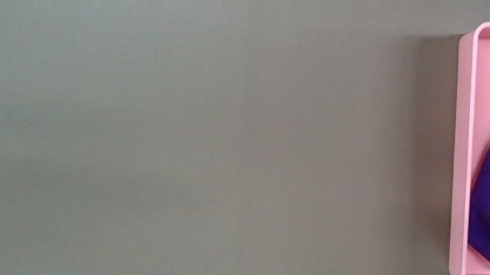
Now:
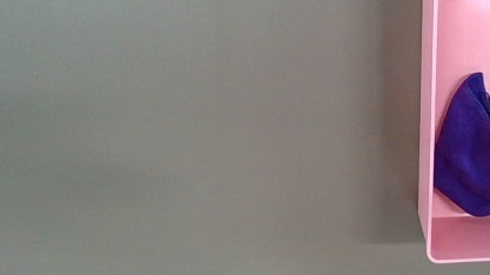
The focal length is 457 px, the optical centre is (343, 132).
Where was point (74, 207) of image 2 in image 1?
[96, 247]
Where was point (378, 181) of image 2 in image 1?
[408, 234]
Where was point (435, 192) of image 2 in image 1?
[468, 245]
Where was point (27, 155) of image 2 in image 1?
[53, 193]
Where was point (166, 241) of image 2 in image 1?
out of view
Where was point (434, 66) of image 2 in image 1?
[471, 120]
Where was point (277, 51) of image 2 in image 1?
[307, 96]
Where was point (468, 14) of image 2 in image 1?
out of view
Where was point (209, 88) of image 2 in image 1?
[237, 133]
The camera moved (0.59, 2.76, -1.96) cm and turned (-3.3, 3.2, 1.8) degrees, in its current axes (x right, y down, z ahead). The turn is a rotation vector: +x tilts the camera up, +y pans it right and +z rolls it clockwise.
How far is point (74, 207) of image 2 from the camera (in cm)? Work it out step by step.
Match in image 1: (96, 247)
Lens distortion: small
Without the rotation = (96, 247) rotated by (3.3, -3.2, -1.8) degrees = (69, 231)
Shift in y = 231 - 207 = 24 px
Pixels from centre = 231 - 132 = 99 px
Depth = (focal length * move down - pixels from centre * move ahead) / shift = (457 * 2.76 - 99 * (-1.96)) / 24 = (1261.32 - (-194.04)) / 24 = 1455.36 / 24 = 60.6 cm
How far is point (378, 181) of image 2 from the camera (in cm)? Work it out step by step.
Match in image 1: (408, 234)
Lens distortion: small
Without the rotation = (408, 234) rotated by (3.3, -3.2, -1.8) degrees = (384, 204)
Shift in y = 204 - 181 = 23 px
Pixels from centre = 204 - 132 = 72 px
Depth = (focal length * move down - pixels from centre * move ahead) / shift = (457 * 2.76 - 72 * (-1.96)) / 23 = (1261.32 - (-141.12)) / 23 = 1402.44 / 23 = 61.0 cm
